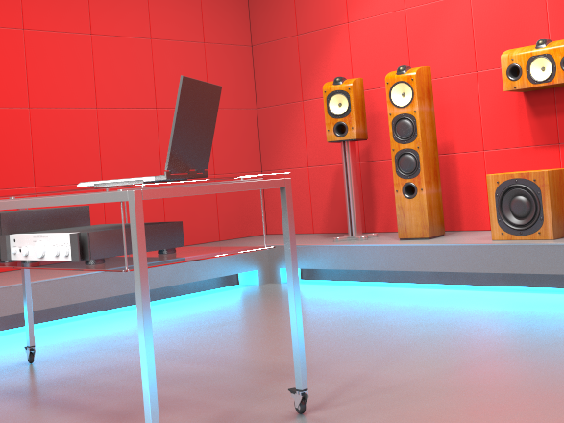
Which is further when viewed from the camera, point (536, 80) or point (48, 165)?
point (48, 165)

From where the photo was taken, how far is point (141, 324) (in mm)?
2062

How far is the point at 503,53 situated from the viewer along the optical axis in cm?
497

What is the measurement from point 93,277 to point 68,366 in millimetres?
1308

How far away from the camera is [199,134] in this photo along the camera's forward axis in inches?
98.3

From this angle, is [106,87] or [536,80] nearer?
[536,80]

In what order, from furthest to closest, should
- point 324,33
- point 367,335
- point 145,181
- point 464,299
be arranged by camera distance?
point 324,33, point 464,299, point 367,335, point 145,181

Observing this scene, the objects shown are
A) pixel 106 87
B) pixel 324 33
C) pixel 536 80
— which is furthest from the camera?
pixel 324 33

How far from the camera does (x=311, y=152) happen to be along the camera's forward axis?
6364mm

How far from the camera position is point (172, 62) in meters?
6.14

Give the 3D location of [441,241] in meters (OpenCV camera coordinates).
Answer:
(0.90, 0.17, 4.86)

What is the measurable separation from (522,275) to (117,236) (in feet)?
9.27

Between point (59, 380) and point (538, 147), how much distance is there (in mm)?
3193

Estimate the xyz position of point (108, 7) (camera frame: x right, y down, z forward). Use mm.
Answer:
(-1193, -1399, 5748)

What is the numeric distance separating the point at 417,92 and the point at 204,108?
2.77 m

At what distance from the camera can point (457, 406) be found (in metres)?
2.44

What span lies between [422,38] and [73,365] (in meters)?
3.29

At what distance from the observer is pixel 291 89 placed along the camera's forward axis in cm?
645

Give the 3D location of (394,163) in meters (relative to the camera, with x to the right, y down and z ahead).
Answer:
(0.68, -0.29, 5.15)

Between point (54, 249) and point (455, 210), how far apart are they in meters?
3.61

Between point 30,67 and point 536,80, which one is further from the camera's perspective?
point 30,67

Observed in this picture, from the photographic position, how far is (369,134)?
19.6ft

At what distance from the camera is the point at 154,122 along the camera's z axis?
600cm
